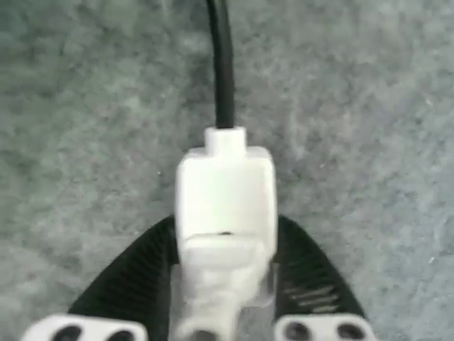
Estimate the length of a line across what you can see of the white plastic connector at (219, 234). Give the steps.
True size ≈ 3.2 cm
Endpoints: (176, 234), (276, 234)
Size in the image = 276 - 176 = 100 px
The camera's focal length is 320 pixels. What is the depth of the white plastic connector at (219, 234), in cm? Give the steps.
Distance from the camera = focal length * true size / size in the image = 320 * 3.2 / 100 = 10.2 cm
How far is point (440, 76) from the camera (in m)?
0.10
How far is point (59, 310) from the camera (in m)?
0.12
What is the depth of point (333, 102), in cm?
9.9
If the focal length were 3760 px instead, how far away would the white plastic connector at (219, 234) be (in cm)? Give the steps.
Distance from the camera = focal length * true size / size in the image = 3760 * 3.2 / 100 = 120.3 cm
